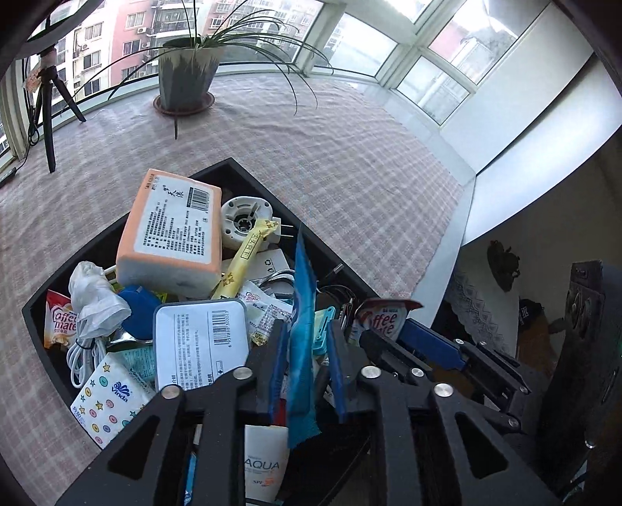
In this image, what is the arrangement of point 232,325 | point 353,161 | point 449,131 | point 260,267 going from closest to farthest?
1. point 232,325
2. point 260,267
3. point 353,161
4. point 449,131

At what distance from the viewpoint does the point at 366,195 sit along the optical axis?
1.423 ft

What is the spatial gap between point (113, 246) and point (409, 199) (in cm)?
55.1

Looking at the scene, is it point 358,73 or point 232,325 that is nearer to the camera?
point 232,325

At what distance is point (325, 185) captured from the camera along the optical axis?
15.64 inches

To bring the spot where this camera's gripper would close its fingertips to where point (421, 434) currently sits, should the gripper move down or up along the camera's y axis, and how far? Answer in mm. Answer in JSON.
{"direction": "down", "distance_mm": 25}

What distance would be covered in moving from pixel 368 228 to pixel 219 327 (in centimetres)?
31.2

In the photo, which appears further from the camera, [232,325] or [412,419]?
[232,325]

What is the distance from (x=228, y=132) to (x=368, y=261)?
33.0 centimetres

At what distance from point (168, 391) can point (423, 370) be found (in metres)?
0.113

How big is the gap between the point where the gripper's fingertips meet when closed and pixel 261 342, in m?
0.059

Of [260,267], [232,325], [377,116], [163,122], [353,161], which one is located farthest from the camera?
[377,116]

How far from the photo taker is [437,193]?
1.958ft

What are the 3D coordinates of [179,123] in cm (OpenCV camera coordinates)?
(-23.2, -25.2, 33.2)

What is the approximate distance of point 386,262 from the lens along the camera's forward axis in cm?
37.4

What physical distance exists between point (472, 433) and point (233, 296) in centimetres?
17.8

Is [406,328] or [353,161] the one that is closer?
[406,328]

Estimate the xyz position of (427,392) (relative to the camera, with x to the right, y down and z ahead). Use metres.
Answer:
(0.042, 0.046, 0.069)

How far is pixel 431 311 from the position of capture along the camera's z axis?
0.373 metres

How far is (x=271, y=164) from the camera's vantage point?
370mm

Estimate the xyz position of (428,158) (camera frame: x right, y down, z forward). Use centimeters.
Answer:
(42.5, -37.3, 71.5)

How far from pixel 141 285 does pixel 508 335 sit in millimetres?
1225

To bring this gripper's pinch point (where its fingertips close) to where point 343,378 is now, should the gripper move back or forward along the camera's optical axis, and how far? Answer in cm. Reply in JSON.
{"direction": "back", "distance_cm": 5.5}

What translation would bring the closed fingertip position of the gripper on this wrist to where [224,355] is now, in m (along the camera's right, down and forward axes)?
(-0.052, 0.022, 0.005)

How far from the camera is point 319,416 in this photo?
0.595 ft

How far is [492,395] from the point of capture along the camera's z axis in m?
0.097

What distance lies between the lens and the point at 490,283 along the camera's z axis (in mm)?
844
